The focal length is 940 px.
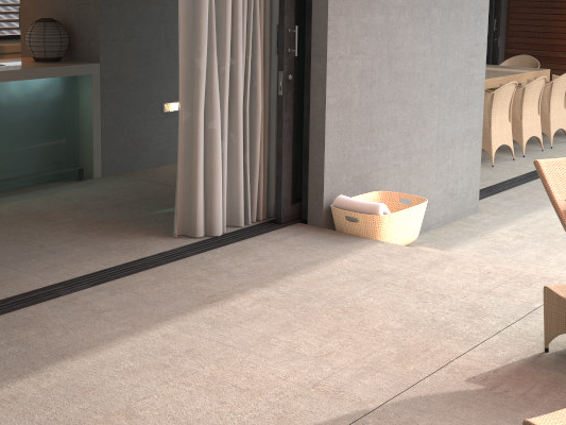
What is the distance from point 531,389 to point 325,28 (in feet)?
9.22

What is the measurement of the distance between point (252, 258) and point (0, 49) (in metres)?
4.58

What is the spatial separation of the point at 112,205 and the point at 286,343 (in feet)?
8.75

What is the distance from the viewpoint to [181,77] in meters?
5.53

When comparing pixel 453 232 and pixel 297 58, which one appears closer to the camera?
pixel 297 58

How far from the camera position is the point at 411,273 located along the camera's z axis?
5192mm

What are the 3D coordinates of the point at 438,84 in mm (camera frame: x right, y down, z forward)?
(1156, -956, 6965)

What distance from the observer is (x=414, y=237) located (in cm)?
621

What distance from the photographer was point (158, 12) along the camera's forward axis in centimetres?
754

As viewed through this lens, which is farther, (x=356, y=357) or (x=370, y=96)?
(x=370, y=96)

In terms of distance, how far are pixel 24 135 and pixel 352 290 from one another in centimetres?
321

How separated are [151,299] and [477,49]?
385 cm

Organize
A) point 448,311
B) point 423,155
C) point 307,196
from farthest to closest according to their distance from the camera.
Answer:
point 423,155, point 307,196, point 448,311

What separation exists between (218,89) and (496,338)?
2276 mm

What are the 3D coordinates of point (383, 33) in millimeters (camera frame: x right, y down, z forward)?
(682, -1211, 6282)

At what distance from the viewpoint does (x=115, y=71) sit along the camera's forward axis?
729 centimetres

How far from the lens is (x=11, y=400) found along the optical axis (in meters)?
3.59

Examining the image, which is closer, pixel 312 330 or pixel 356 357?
pixel 356 357

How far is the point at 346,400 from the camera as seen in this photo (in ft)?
12.0

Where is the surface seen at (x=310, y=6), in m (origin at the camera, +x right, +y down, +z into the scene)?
(0.17, -1.30, 5.84)

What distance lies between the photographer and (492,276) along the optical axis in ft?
17.0

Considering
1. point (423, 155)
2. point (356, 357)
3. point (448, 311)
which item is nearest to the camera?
point (356, 357)

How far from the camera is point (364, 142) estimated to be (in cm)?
631
